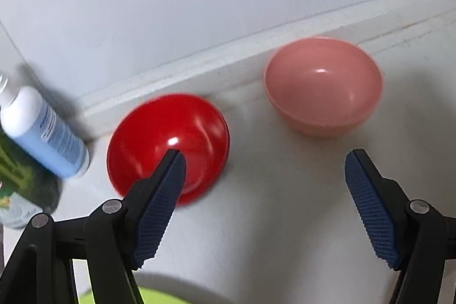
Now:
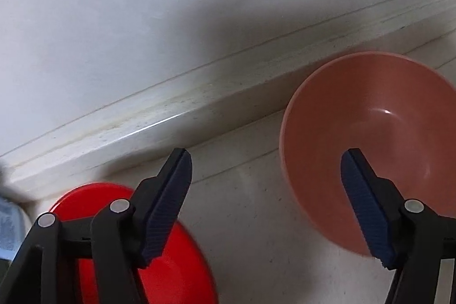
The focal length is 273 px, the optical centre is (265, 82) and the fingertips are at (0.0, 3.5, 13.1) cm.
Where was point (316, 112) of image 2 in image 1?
[285, 67]
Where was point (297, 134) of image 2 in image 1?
[275, 83]
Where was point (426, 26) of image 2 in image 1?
[375, 23]
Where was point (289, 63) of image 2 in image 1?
[274, 43]
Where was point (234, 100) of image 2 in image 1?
[241, 63]
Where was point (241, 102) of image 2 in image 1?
[245, 65]
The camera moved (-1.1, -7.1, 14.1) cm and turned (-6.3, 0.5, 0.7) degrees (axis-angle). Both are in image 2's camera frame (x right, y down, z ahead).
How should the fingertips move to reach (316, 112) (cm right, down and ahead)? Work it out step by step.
Same point in image 1: (285, 67)
Lens distortion: small
With the camera's turn undone = (285, 67) rotated by (6.3, -0.5, -0.7) degrees = (282, 36)
Parallax in y = 36 - 112 = -76 px
Pixels from centre = 36 - 82 = -46 px
Depth = (focal length · move down - pixels from centre · move ahead) / parallax = (273 · (-7.1) - (-46) · 14.1) / (-76) = (-1938.3 - (-648.6)) / (-76) = -1289.7 / (-76) = 17.0 cm
Right of the camera = (x - centre x) · depth / focal length = (316 - 265) · 17.0 / 273 = 3.2 cm
Down from the camera = (y - centre y) · depth / focal length = (112 - 82) · 17.0 / 273 = 1.9 cm
Offset = (right, down, depth) - fingertips = (3.2, 1.9, 17.0) - (0.0, 3.5, 13.1) = (3.2, -1.6, 3.9) cm
Between the fingers? no
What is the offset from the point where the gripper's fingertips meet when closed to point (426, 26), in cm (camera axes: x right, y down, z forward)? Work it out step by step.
Same point in image 1: (375, 23)
Lens distortion: too large to triangulate
Depth ≈ 21.9 cm
Right of the camera ≈ 14.9 cm
Down from the camera ≈ -5.2 cm
Offset = (right, down, depth) - fingertips = (14.9, -5.2, 21.9) - (0.0, 3.5, 13.1) = (14.9, -8.7, 8.8) cm
Between the fingers? no
